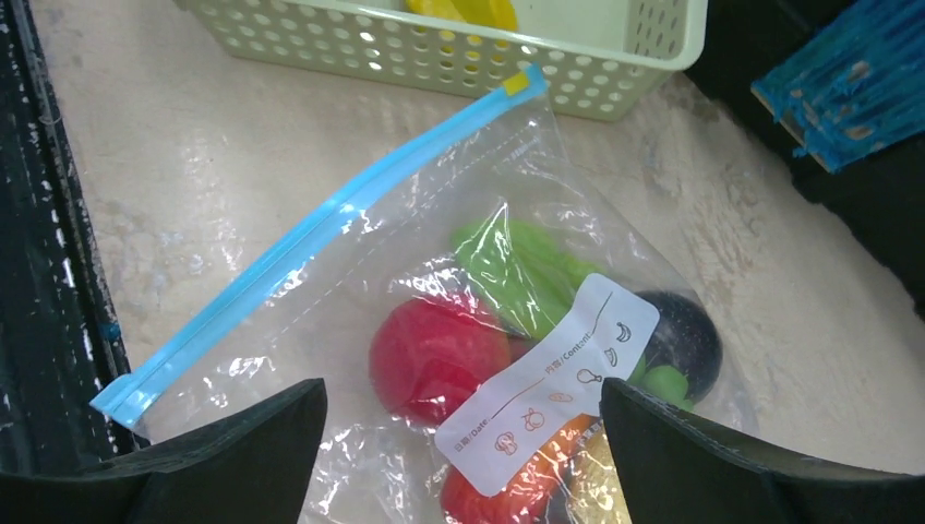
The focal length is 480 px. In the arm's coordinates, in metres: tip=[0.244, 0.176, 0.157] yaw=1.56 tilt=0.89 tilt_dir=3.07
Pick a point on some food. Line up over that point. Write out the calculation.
Food: at (437, 349)
Where the gripper would land: (452, 371)
Gap right in the image ≈ -0.007 m
Gap up in the image ≈ 0.010 m
Image right, in the arm's axes = (cos(yaw), sin(yaw)) = (cos(1.56), sin(1.56)) = (0.011, 1.000)
Image up, in the arm's axes = (-sin(yaw), cos(yaw)) = (-1.000, 0.011)
Move = gap right · image right + gap up · image up = -0.007 · (0.011, 1.000) + 0.010 · (-1.000, 0.011) = (-0.010, -0.007) m
Goal = tip + move = (0.244, 0.176) + (-0.010, -0.007) = (0.234, 0.169) m
Length of the move = √((-0.010)² + (-0.007)²) = 0.012 m
Lined up before the move (within 0.02 m)? 0.012 < 0.02, so yes
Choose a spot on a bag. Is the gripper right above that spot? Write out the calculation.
Bag: at (467, 439)
Where the gripper would land: (452, 371)
Gap right in the image ≈ 0.006 m
Gap up in the image ≈ -0.029 m
Image right, in the arm's axes = (cos(yaw), sin(yaw)) = (cos(1.56), sin(1.56)) = (0.011, 1.000)
Image up, in the arm's axes = (-sin(yaw), cos(yaw)) = (-1.000, 0.011)
Move = gap right · image right + gap up · image up = 0.006 · (0.011, 1.000) + (-0.029) · (-1.000, 0.011) = (0.029, 0.006) m
Goal = tip + move = (0.244, 0.176) + (0.029, 0.006) = (0.273, 0.182) m
Length of the move = √(0.029² + 0.006²) = 0.030 m
Lined up (within 0.02 m)? 0.030 ≥ 0.02, so no
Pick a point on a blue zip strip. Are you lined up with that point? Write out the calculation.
Blue zip strip: at (136, 390)
Where the gripper would land: (452, 371)
Gap right in the image ≈ -0.118 m
Gap up in the image ≈ -0.004 m
Image right, in the arm's axes = (cos(yaw), sin(yaw)) = (cos(1.56), sin(1.56)) = (0.011, 1.000)
Image up, in the arm's axes = (-sin(yaw), cos(yaw)) = (-1.000, 0.011)
Move = gap right · image right + gap up · image up = -0.118 · (0.011, 1.000) + (-0.004) · (-1.000, 0.011) = (0.003, -0.118) m
Goal = tip + move = (0.244, 0.176) + (0.003, -0.118) = (0.247, 0.058) m
Length of the move = √(0.003² + (-0.118)²) = 0.118 m
Lined up (within 0.02 m)? 0.118 ≥ 0.02, so no
